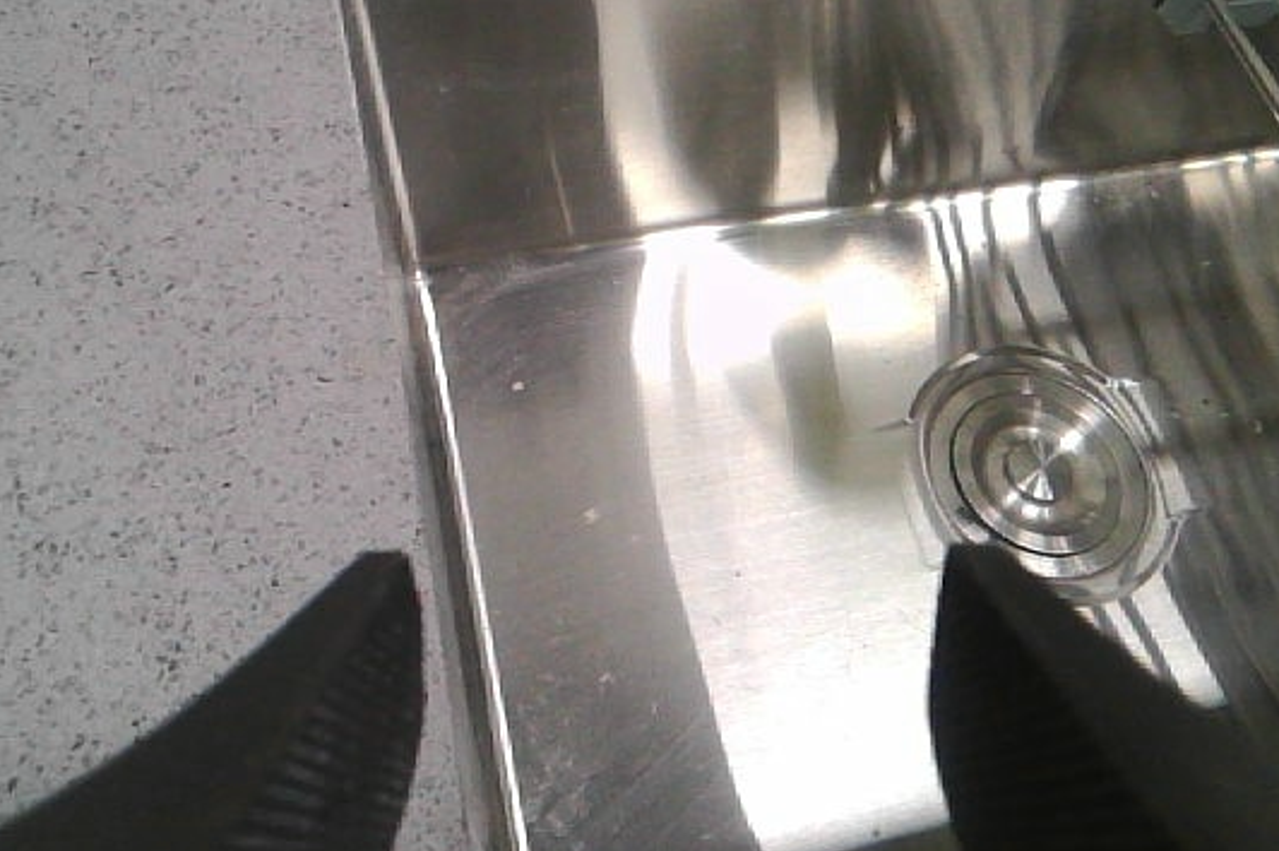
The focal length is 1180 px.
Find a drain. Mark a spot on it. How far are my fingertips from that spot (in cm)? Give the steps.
Where the fingertips would meet: at (679, 621), depth ≈ 12.0 cm
Drain: at (1042, 462), depth ≈ 58.8 cm
Forward = object depth - fingertip depth = 58.8 - 12.0 = 46.8 cm
Right of the fingertips ≈ 18.1 cm
Down from the fingertips ≈ 3.8 cm
Straight-line distance = √(forward² + right² + down²) = √(46.8² + 18.1² + 3.8²) = 50.3 cm
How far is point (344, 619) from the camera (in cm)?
9.8
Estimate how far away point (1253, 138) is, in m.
0.682
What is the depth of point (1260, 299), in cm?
65.1
